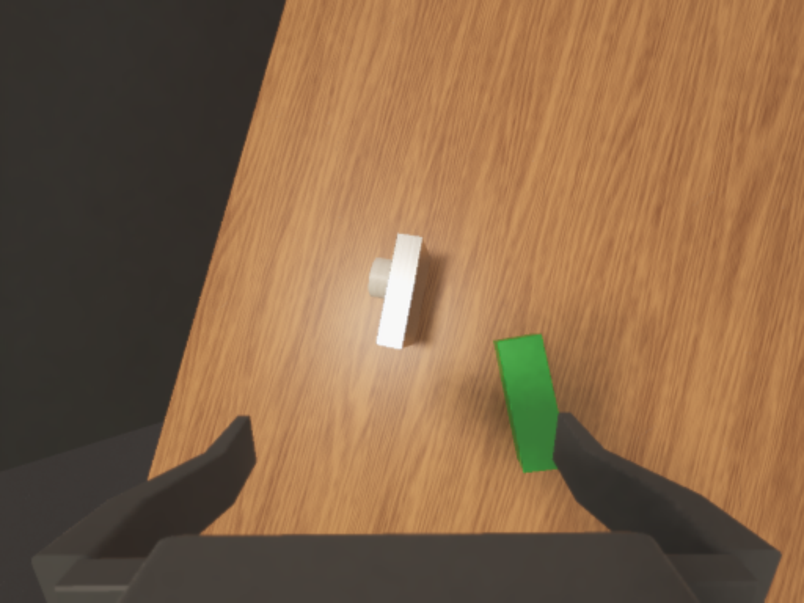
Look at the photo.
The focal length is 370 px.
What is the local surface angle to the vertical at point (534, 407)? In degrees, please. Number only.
90

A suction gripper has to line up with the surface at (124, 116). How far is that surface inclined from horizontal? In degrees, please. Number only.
90

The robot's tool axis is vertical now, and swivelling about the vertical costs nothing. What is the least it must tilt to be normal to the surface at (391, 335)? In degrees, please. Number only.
0

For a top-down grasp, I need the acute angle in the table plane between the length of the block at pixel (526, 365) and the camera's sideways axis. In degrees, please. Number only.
80

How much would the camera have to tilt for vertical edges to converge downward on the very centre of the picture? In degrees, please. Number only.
10

